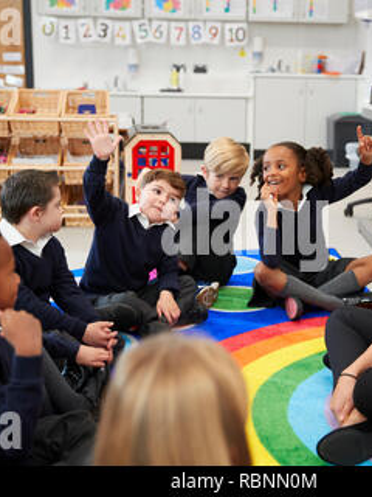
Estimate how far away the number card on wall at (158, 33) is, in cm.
718.4
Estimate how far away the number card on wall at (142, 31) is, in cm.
716.8
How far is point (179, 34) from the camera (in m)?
7.227
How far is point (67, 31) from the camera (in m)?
7.176
